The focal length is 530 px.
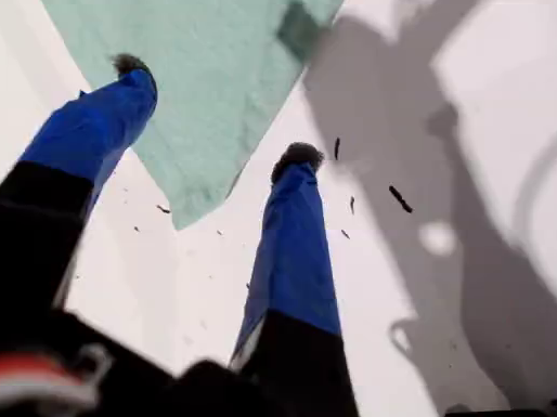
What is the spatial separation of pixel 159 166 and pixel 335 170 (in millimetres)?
118

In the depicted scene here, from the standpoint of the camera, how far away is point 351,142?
0.264m

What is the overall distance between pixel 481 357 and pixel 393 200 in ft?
0.287

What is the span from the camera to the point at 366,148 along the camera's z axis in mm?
261

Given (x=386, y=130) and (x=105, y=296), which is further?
(x=105, y=296)

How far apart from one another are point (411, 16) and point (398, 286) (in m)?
0.131

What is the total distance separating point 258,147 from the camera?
0.291m

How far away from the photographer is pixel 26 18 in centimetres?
35.0

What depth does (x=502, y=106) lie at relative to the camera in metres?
0.226

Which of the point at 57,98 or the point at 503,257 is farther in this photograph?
the point at 57,98

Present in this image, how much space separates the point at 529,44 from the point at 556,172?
5.4cm

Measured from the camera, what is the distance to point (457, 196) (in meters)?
0.247

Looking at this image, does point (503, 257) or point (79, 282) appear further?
point (79, 282)

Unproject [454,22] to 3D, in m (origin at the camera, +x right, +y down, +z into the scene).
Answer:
(0.074, -0.079, 0.225)

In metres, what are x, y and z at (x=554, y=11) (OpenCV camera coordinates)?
(0.107, -0.076, 0.207)

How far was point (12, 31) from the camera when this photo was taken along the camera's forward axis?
14.17 inches

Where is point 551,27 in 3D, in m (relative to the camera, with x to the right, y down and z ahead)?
(0.106, -0.071, 0.209)

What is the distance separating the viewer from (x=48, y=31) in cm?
34.4

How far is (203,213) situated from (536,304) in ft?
0.610

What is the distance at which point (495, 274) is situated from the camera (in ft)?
0.816

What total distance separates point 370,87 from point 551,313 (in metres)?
0.131
